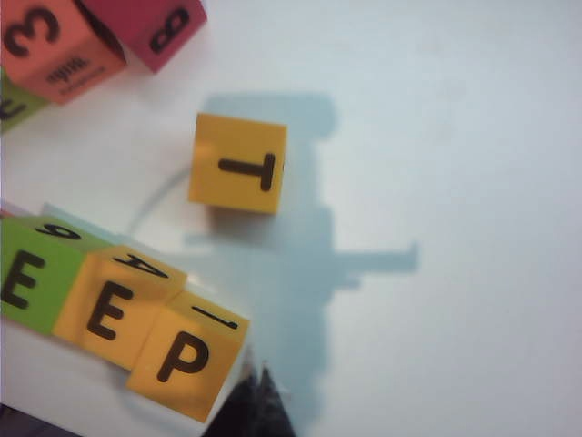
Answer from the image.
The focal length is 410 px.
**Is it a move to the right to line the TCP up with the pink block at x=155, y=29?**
no

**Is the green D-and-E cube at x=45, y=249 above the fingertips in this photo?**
yes

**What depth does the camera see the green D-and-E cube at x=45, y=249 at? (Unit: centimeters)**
23.0

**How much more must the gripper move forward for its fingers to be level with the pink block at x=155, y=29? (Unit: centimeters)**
19.2

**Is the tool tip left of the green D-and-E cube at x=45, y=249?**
no

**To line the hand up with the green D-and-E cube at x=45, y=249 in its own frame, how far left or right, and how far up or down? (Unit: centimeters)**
left 13.2, down 5.4

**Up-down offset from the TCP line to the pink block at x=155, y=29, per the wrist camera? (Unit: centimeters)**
up 4.9

